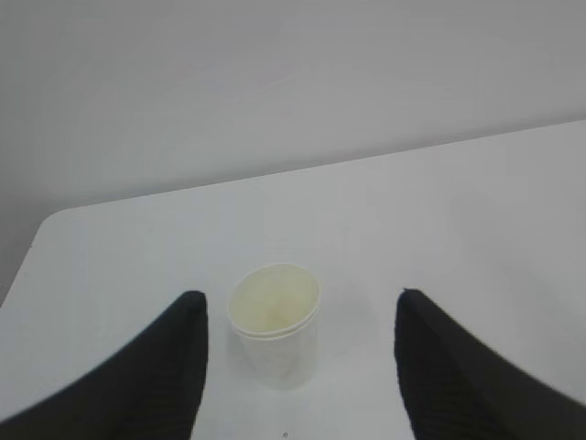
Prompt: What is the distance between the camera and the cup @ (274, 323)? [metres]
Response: 0.403 metres

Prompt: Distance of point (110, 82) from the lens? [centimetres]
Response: 54.7 centimetres

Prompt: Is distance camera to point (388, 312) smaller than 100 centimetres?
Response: yep

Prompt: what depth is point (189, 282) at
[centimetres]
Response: 49.4 centimetres

